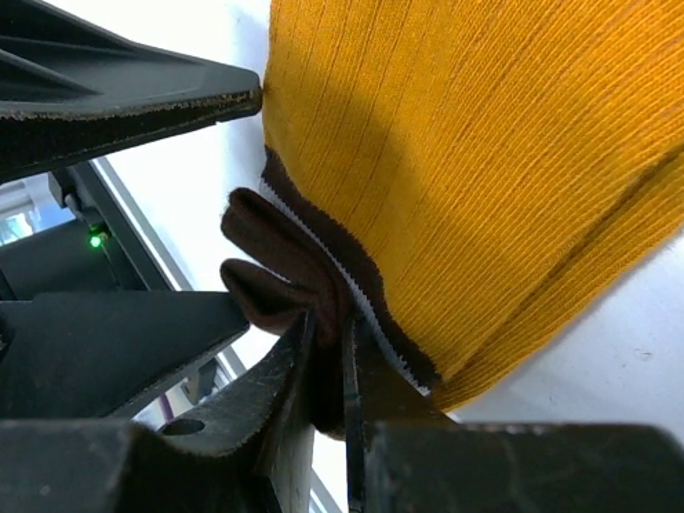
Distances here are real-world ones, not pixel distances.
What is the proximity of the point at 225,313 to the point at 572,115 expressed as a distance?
129mm

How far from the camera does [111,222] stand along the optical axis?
12.36 inches

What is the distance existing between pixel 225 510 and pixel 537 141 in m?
0.065

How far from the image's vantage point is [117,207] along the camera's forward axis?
0.318 m

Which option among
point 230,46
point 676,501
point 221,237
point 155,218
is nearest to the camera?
point 676,501

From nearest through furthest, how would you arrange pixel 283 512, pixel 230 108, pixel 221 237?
pixel 283 512 < pixel 230 108 < pixel 221 237

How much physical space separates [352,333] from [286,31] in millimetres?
67

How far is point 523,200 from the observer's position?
8.5cm

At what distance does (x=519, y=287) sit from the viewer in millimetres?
92

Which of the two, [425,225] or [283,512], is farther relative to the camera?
[425,225]

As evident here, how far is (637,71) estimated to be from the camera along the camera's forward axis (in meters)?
0.066

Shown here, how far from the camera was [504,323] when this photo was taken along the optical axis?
10.0 cm

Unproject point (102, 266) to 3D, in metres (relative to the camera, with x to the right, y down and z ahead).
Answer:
(-0.138, 0.006, 0.314)

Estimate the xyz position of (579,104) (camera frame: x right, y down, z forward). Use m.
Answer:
(0.033, -0.021, 0.073)

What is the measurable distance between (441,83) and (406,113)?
12 millimetres

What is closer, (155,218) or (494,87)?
(494,87)

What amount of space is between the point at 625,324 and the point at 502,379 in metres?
0.035

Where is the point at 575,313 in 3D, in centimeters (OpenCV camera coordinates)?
(3.9, 1.0, 9.0)

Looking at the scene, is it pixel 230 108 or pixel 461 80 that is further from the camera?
pixel 230 108

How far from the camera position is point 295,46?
0.116 m

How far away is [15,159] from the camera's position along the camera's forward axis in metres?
0.091

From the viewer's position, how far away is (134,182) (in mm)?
278
